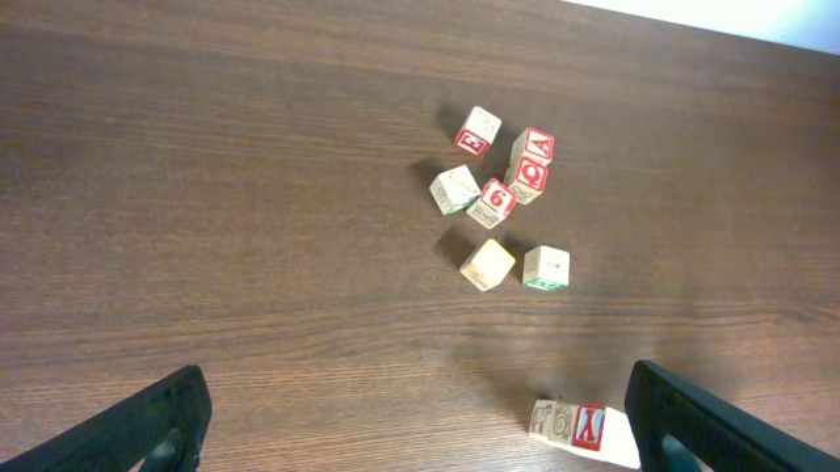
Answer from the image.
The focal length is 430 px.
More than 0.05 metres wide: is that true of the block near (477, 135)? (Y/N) N
